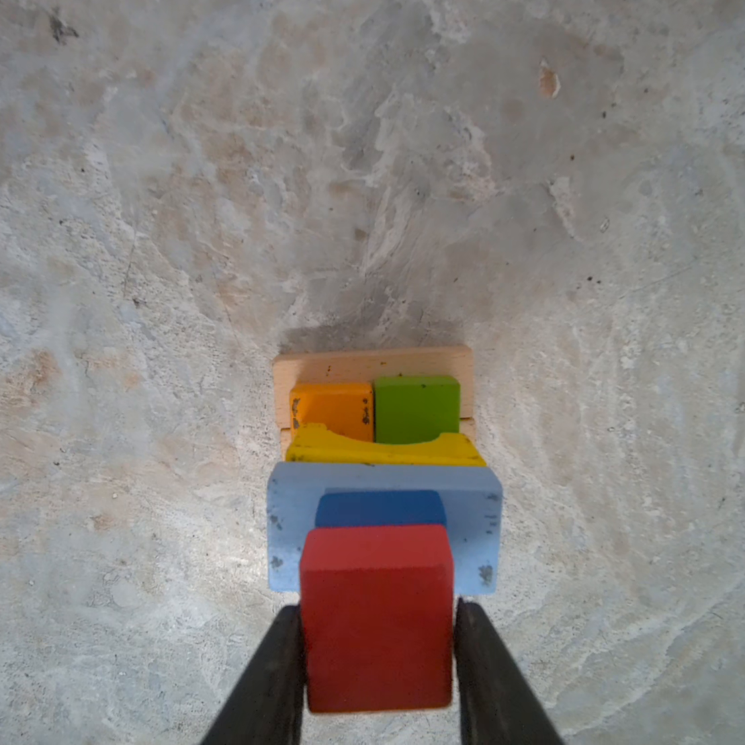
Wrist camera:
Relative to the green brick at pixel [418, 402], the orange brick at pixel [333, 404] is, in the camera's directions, 29 millimeters left, 1 millimeter down and 0 millimeters back.
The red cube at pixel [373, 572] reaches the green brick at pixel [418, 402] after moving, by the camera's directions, 14 millimeters right, 26 millimeters up and 70 millimeters forward.
